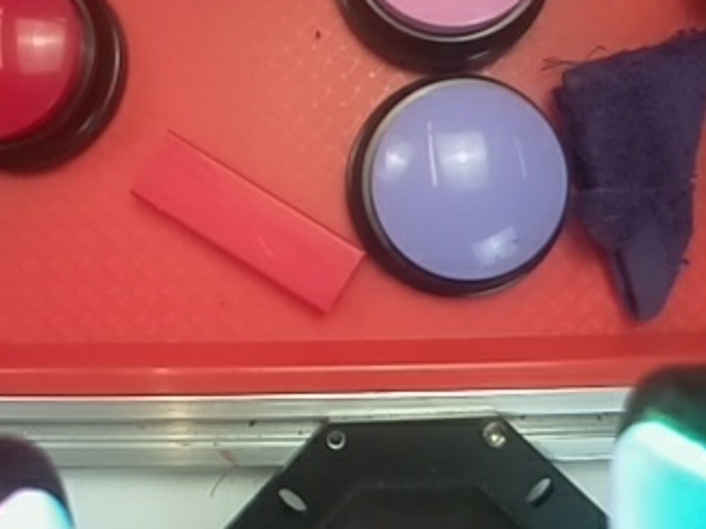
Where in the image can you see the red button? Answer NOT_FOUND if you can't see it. (5,55)
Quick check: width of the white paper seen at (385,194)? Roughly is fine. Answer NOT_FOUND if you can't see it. NOT_FOUND
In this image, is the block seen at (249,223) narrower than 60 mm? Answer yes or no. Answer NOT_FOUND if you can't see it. Yes
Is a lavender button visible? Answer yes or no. Yes
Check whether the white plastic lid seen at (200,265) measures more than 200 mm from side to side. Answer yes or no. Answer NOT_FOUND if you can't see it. NOT_FOUND
